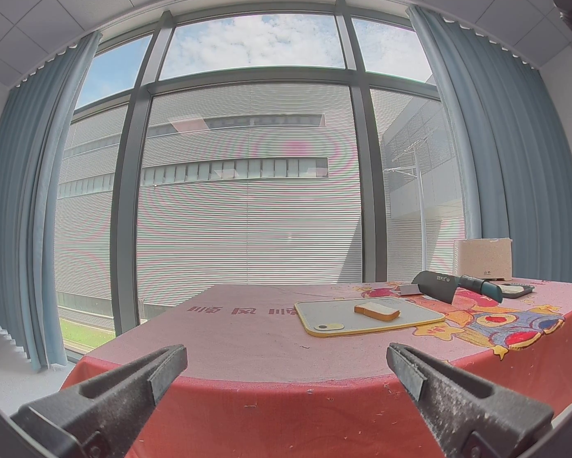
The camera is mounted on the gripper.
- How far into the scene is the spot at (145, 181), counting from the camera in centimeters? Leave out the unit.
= 120.6
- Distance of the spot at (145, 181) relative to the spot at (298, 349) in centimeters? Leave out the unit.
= 139.7
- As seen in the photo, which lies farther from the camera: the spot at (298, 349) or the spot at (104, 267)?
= spot at (104, 267)
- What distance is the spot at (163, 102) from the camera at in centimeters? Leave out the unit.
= 125.1
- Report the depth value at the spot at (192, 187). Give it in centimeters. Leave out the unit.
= 119.4
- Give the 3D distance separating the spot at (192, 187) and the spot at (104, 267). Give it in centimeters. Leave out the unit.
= 80.9
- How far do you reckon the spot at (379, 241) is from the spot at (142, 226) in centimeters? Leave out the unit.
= 137.5
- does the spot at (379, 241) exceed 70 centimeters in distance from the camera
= yes
